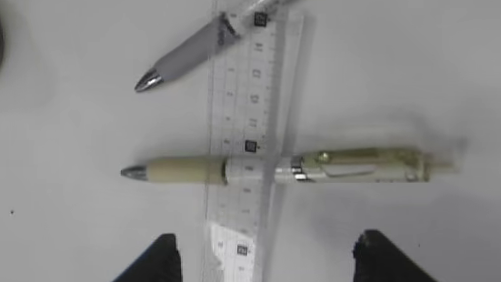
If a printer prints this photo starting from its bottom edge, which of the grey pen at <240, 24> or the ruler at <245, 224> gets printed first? the ruler
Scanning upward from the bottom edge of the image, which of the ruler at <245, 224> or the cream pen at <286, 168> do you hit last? the cream pen
